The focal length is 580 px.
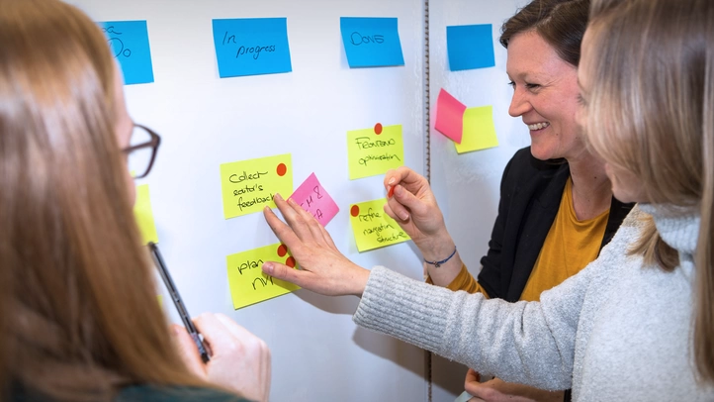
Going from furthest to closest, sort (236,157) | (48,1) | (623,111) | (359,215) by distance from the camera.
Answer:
(359,215) > (236,157) > (623,111) > (48,1)

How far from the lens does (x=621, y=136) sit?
65cm

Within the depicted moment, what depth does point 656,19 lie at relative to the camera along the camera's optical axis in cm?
64

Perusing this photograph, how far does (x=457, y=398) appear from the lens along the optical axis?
4.26 feet

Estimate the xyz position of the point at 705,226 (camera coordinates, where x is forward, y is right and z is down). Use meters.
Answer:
(0.63, 0.38, 0.03)

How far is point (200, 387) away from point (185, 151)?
1.50 feet

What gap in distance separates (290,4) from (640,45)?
0.55 metres

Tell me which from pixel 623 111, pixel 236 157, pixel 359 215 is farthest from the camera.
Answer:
pixel 359 215

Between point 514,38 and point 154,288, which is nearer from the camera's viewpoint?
point 154,288

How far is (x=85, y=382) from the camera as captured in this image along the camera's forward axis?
45 centimetres

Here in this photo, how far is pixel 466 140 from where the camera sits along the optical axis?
1.34 meters

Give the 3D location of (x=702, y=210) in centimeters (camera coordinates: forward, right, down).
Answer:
(63, 37, 1)

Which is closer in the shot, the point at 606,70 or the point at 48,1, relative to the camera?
the point at 48,1

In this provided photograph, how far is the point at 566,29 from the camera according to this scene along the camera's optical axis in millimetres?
1106

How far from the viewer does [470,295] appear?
103 centimetres

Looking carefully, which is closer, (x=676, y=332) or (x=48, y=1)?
(x=48, y=1)

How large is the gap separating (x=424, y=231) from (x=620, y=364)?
474mm

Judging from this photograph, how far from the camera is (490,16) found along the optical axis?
1361mm

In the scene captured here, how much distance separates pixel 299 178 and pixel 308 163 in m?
0.03

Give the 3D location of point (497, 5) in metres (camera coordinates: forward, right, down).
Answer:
(1.38, 0.33, -0.46)

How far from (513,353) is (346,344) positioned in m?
0.33

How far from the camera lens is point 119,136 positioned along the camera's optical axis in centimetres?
55

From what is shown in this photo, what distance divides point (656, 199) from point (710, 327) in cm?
16
